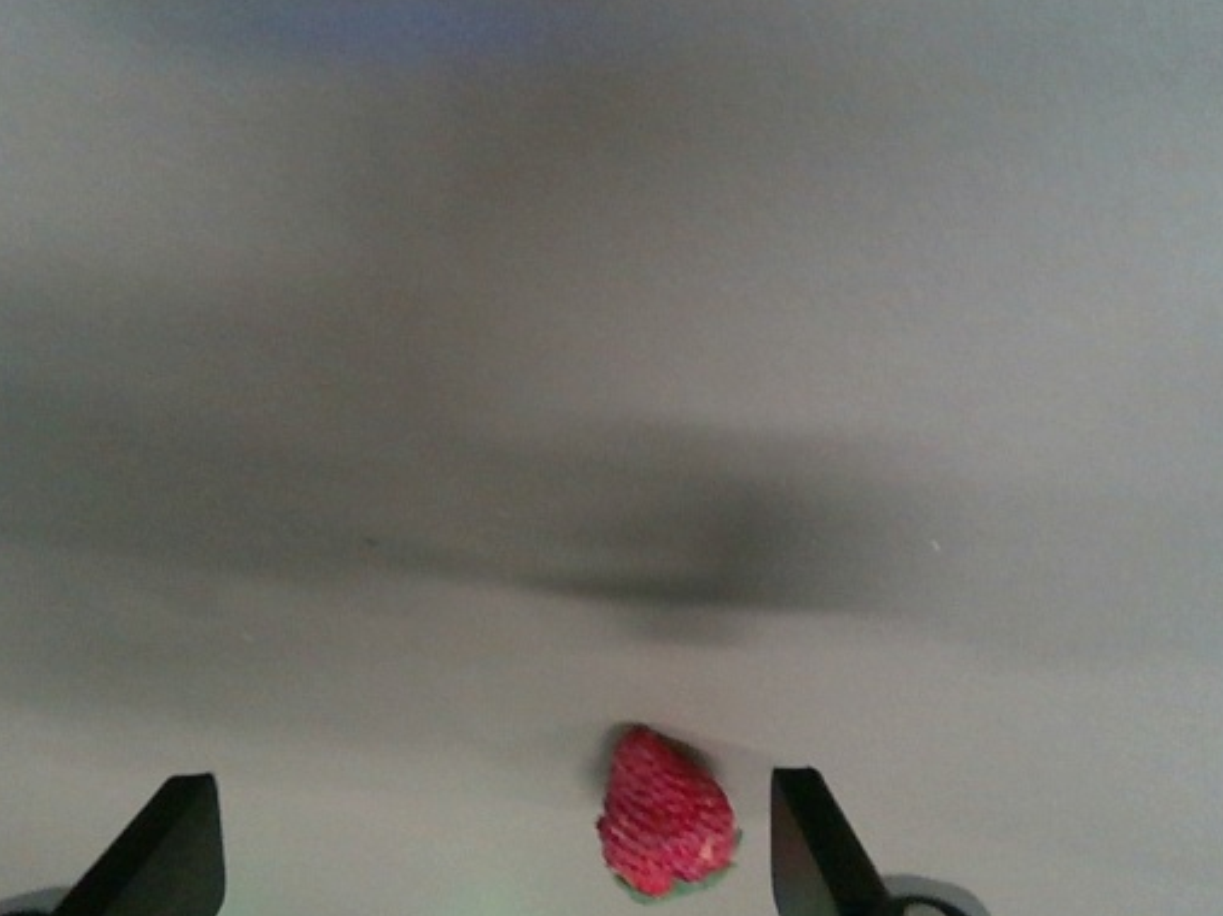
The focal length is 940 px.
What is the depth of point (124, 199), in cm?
15.3
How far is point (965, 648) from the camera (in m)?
0.192
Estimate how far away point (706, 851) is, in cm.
20.4
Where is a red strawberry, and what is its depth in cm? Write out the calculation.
Position in the image: (668, 822)
Edge pixels: (621, 740), (693, 883)
Size in the image = √((693 - 621)² + (883 - 740)²) = 160 px
True size ≈ 3.4 cm
Distance from the camera = focal length · true size / size in the image = 940 · 3.4 / 160 = 20.0 cm
